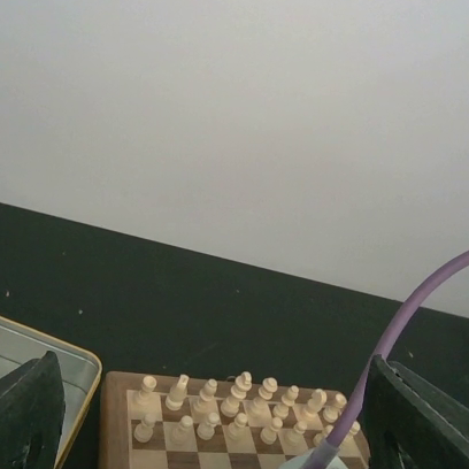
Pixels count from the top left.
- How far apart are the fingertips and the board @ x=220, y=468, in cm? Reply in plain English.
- approx 35.8 centimeters
